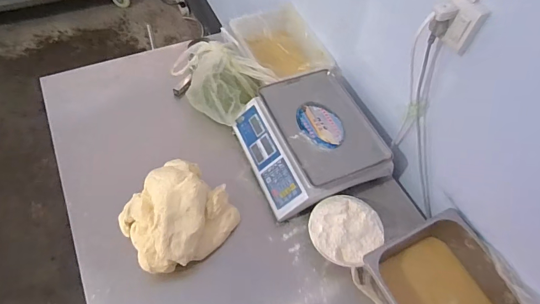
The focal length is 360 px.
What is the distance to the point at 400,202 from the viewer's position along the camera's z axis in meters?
0.963

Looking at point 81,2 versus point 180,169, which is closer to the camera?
point 180,169

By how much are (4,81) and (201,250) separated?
81.21 inches

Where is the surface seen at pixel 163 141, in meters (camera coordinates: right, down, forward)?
(-0.310, -0.031, 1.051)

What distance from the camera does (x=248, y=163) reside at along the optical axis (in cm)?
97.4

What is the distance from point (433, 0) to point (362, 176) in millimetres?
412

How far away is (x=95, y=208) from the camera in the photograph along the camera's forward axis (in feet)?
2.885

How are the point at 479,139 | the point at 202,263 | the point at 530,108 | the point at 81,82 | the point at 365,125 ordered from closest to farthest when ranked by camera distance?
the point at 530,108 → the point at 479,139 → the point at 202,263 → the point at 365,125 → the point at 81,82

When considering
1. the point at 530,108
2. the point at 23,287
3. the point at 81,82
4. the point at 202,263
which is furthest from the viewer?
the point at 23,287

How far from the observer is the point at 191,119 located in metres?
1.084

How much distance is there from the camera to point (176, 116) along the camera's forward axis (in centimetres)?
108.3

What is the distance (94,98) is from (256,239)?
0.637 metres

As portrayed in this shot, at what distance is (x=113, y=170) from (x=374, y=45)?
0.758m

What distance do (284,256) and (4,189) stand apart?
65.68 inches

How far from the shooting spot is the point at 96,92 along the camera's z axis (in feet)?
3.496

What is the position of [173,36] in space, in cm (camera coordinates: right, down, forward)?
(-66.4, -79.3, 248.6)

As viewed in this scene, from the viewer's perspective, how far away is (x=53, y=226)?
5.186 ft

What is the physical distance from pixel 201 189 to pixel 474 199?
2.009 feet

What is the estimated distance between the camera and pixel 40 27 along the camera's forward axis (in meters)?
2.385

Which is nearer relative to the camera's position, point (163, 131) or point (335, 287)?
point (335, 287)

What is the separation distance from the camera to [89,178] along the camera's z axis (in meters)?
0.945

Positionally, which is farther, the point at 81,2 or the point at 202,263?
the point at 81,2

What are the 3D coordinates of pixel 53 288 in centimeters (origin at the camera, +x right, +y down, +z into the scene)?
(-89.9, 56.7, 149.7)
